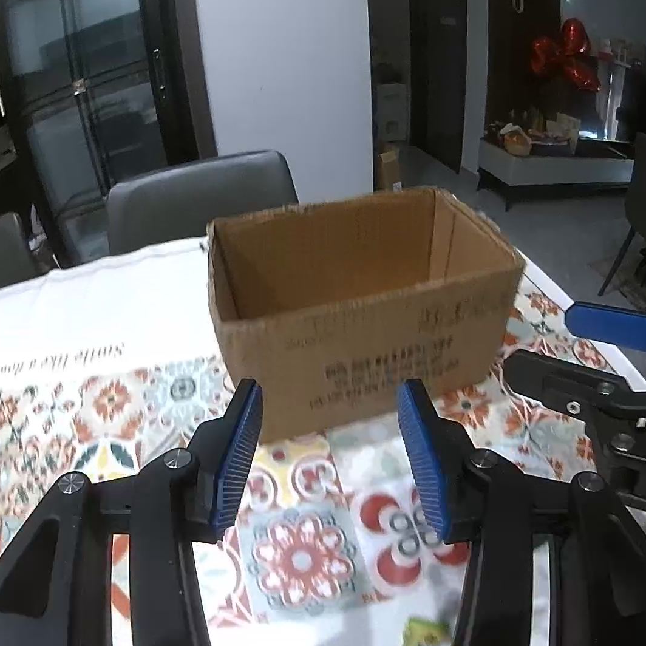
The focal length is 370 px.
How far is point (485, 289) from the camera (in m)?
0.255
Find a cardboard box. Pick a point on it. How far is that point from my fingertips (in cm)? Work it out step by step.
Where the fingertips would meet: at (329, 391), depth ≈ 13.1 cm
Cardboard box: at (305, 317), depth ≈ 22.6 cm
Forward = object depth - fingertip depth = 22.6 - 13.1 = 9.5 cm
Right of the fingertips ≈ -1.4 cm
Down from the fingertips ≈ -2.0 cm
Total distance = √(forward² + right² + down²) = √(9.5² + (-1.4)² + (-2.0)²) = 9.8 cm
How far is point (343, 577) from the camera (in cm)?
21.8
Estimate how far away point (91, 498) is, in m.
0.063
